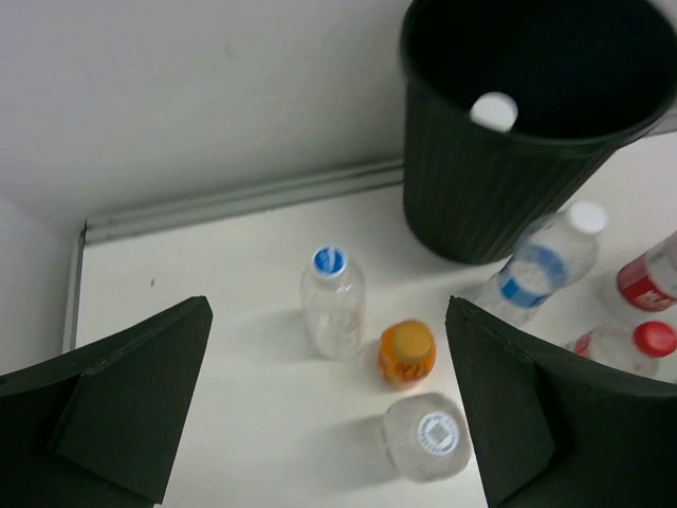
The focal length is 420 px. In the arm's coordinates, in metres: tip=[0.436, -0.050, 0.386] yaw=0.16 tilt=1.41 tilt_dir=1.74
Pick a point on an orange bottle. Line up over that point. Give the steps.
Orange bottle: at (407, 351)
Spot straight below the gripper: (352, 438)
Offset right in the image ≈ 0.057 m
Offset up in the image ≈ 0.062 m
Image right, in the arm's axes = (cos(yaw), sin(yaw)) = (cos(0.16), sin(0.16)) = (0.987, 0.159)
Image up, in the arm's axes = (-sin(yaw), cos(yaw)) = (-0.159, 0.987)
Move = offset right × image right + offset up × image up = 0.057 × (0.987, 0.159) + 0.062 × (-0.159, 0.987) = (0.046, 0.070) m
Goal = tip + move = (0.436, -0.050) + (0.046, 0.070) = (0.482, 0.020) m
Distance to move = √(0.046² + 0.070²) = 0.084 m
Lined up to begin with (within 0.02 m)? 0.084 ≥ 0.02, so no
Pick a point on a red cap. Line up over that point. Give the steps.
Red cap: at (654, 338)
Spot straight below the gripper: (352, 438)
Offset right in the image ≈ 0.262 m
Offset up in the image ≈ 0.054 m
Image right, in the arm's axes = (cos(yaw), sin(yaw)) = (cos(0.16), sin(0.16)) = (0.987, 0.159)
Image up, in the arm's axes = (-sin(yaw), cos(yaw)) = (-0.159, 0.987)
Move = offset right × image right + offset up × image up = 0.262 × (0.987, 0.159) + 0.054 × (-0.159, 0.987) = (0.250, 0.095) m
Goal = tip + move = (0.436, -0.050) + (0.250, 0.095) = (0.686, 0.045) m
Distance to move = √(0.250² + 0.095²) = 0.267 m
Lined up to begin with (within 0.02 m)? 0.267 ≥ 0.02, so no
